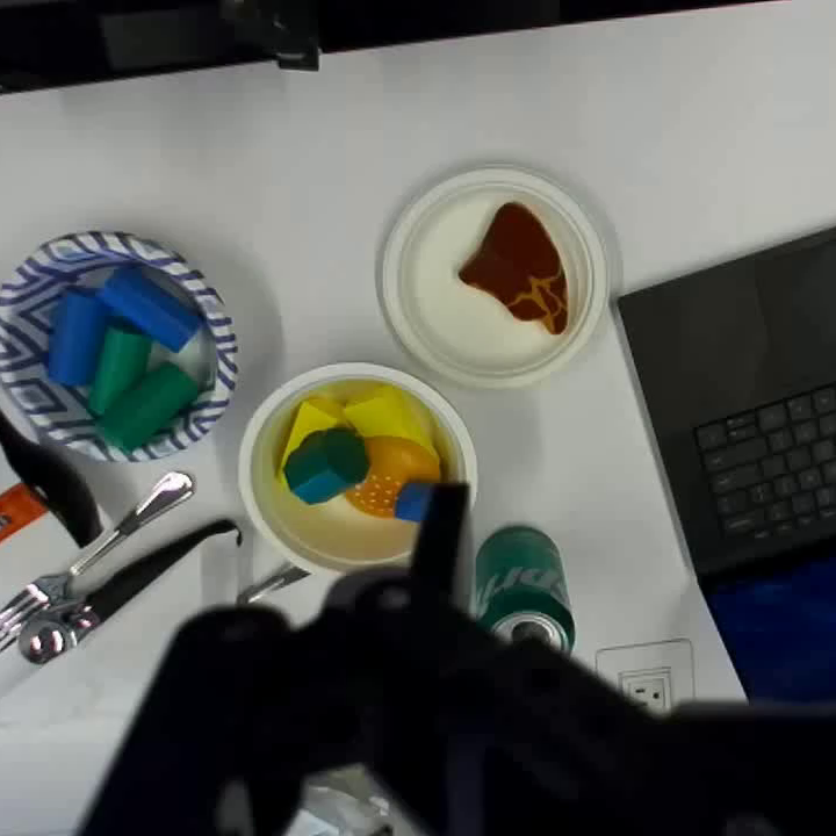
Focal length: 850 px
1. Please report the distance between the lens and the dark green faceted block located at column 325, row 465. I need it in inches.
21.5
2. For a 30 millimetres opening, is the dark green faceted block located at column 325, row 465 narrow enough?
No.
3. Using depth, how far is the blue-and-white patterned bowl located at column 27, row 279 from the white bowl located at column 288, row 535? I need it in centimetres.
22.8
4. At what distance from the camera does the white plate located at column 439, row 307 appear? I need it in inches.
23.3
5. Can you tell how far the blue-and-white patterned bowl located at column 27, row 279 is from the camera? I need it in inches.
20.7
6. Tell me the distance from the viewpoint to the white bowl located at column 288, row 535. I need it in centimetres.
58.5
